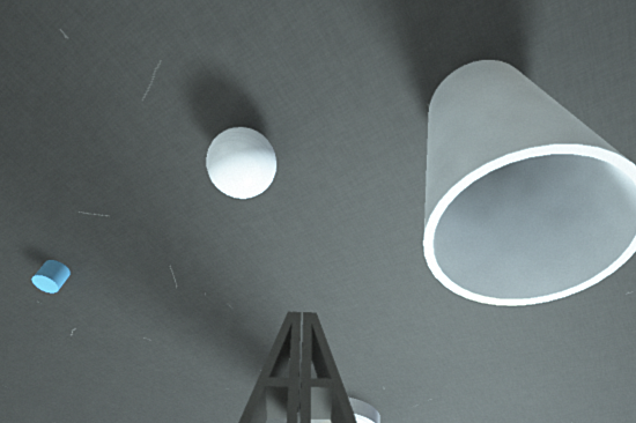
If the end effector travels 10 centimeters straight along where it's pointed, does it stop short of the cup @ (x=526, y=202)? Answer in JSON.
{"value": false}
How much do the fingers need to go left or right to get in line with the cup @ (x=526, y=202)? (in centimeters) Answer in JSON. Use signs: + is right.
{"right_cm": 10.4}
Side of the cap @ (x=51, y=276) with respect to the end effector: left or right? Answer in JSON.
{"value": "left"}
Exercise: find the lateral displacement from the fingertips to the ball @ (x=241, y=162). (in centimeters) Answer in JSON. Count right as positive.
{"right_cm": -3.5}
